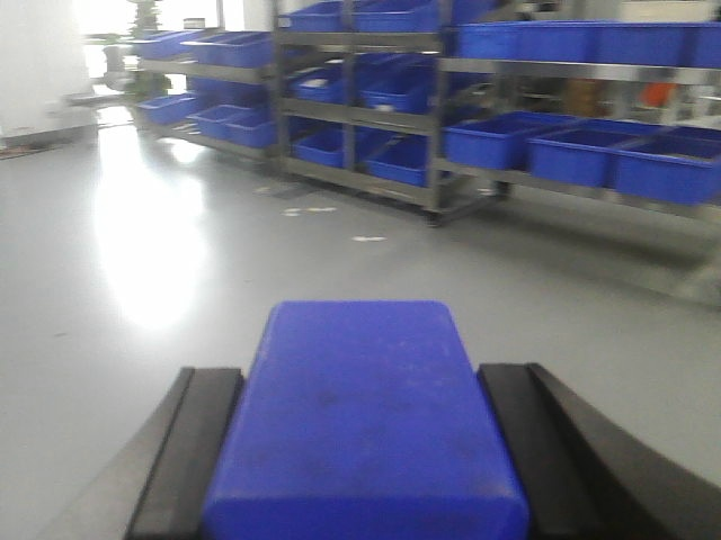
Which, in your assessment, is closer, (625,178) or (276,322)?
(276,322)

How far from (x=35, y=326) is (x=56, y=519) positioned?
2255mm

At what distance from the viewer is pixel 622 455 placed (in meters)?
0.085

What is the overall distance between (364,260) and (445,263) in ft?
1.153

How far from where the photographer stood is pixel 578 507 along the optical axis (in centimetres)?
8.3

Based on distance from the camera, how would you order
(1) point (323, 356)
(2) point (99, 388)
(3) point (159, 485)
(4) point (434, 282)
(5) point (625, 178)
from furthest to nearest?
(4) point (434, 282), (5) point (625, 178), (2) point (99, 388), (1) point (323, 356), (3) point (159, 485)

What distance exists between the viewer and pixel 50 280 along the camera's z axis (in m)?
2.341

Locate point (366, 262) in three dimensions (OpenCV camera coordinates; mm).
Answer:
(29, 50, 2399)

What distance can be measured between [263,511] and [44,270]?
2717 millimetres

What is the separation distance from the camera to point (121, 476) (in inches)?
3.43

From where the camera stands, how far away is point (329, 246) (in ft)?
8.455

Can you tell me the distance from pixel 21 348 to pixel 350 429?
2127 mm

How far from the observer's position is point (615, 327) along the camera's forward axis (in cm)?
196.8

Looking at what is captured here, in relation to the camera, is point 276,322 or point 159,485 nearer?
point 159,485

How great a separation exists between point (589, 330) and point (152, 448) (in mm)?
2049

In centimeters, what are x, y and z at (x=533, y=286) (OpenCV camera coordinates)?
(68.7, 14.0, 221.9)

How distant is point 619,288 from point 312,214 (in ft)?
4.928

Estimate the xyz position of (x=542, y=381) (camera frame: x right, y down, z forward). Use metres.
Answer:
(0.035, 0.025, 0.109)

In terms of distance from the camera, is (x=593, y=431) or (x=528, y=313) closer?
(x=593, y=431)

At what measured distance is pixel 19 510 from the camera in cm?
129.4

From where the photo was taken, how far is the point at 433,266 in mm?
2390

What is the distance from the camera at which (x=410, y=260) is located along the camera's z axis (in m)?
2.430

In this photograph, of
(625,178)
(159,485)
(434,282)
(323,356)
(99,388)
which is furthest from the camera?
(434,282)
